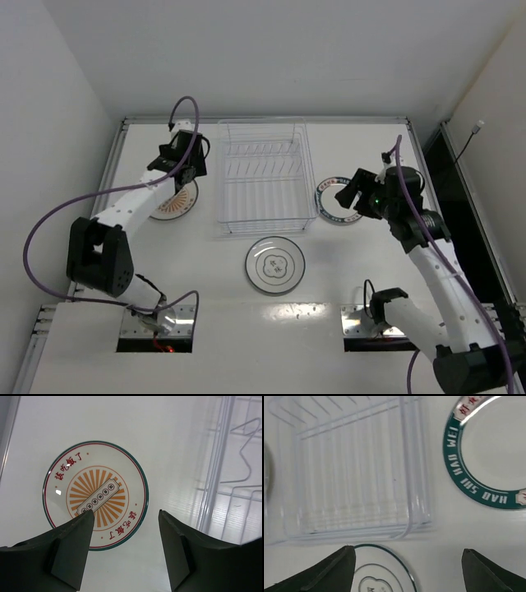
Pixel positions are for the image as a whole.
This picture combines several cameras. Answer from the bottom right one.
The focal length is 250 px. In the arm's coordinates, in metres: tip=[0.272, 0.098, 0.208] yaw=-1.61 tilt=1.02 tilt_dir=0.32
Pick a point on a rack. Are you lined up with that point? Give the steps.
Rack: at (417, 457)
Spot straight below the gripper: (487, 542)
Error right in the image ≈ -0.101 m
Error up in the image ≈ 0.130 m
Image right, in the arm's axes = (cos(yaw), sin(yaw)) = (cos(-1.61), sin(-1.61)) = (-0.039, -0.999)
Image up, in the arm's axes = (-sin(yaw), cos(yaw)) = (0.999, -0.039)
Move = error right · image right + error up · image up = -0.101 · (-0.039, -0.999) + 0.130 · (0.999, -0.039) = (0.134, 0.096) m
Goal = tip + move = (0.272, 0.098) + (0.134, 0.096) = (0.406, 0.194) m
Length of the move = √(0.134² + 0.096²) = 0.165 m
Lined up (within 0.02 m)? 0.165 ≥ 0.02, so no
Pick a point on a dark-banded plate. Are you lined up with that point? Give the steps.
Dark-banded plate: at (520, 435)
Spot straight below the gripper: (487, 542)
Error right in the image ≈ 0.047 m
Error up in the image ≈ 0.137 m
Image right, in the arm's axes = (cos(yaw), sin(yaw)) = (cos(-1.61), sin(-1.61)) = (-0.039, -0.999)
Image up, in the arm's axes = (-sin(yaw), cos(yaw)) = (0.999, -0.039)
Move = error right · image right + error up · image up = 0.047 · (-0.039, -0.999) + 0.137 · (0.999, -0.039) = (0.135, -0.052) m
Goal = tip + move = (0.272, 0.098) + (0.135, -0.052) = (0.407, 0.046) m
Length of the move = √(0.135² + (-0.052)²) = 0.145 m
Lined up (within 0.02 m)? 0.145 ≥ 0.02, so no
